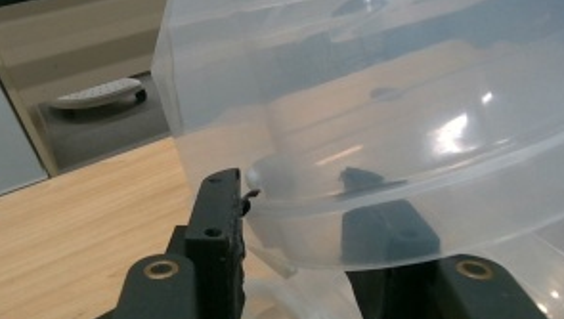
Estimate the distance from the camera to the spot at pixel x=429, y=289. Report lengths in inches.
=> The depth is 3.1 inches.
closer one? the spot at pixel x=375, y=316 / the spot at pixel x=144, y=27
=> The spot at pixel x=375, y=316 is the nearer one.
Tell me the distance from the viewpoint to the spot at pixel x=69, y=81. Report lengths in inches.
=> About 50.2 inches from the camera.
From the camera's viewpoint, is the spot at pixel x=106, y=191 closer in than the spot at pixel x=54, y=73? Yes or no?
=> yes
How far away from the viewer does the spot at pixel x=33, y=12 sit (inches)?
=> Approximately 45.0 inches.
